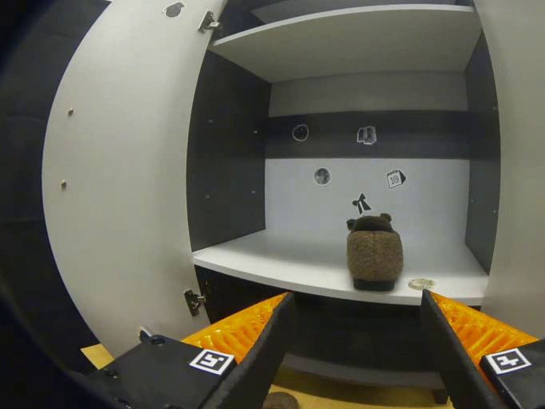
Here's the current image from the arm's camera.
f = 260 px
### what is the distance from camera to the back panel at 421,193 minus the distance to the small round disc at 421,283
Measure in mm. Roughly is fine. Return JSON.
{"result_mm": 213}

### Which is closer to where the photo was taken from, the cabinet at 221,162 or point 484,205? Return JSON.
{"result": "point 484,205"}

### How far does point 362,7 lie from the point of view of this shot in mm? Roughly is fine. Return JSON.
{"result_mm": 267}

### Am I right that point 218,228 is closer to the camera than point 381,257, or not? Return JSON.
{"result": false}

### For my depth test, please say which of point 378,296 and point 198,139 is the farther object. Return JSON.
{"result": "point 198,139"}

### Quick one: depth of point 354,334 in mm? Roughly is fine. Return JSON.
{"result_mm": 421}

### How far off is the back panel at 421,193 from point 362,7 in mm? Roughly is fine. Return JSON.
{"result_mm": 456}

